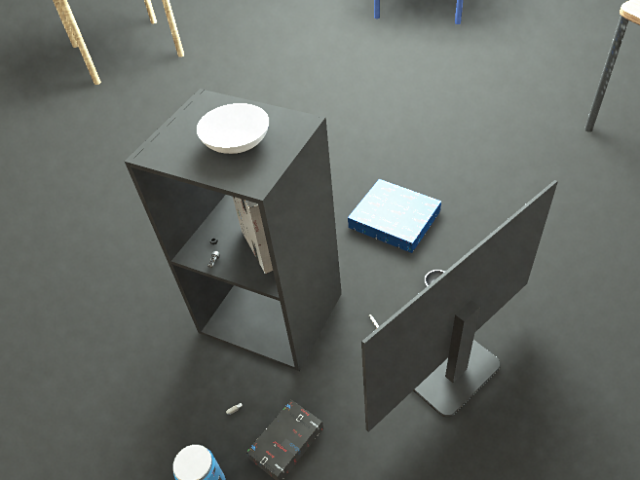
So which is further, the box located at 395,215 or the bowl located at 233,128?
Answer:
The box
Is pixel 471,326 set back farther from the camera than pixel 566,109? Reply YES or NO.
Answer:
NO
I'm wondering how far the box located at 395,215 is from the bowl located at 233,128.
Answer:
0.73 m
In the actual world, pixel 305,359 is how far from the monitor located at 452,322?
Answer:
0.44 m
How far is pixel 471,326 from pixel 272,110?
Answer:
0.65 m
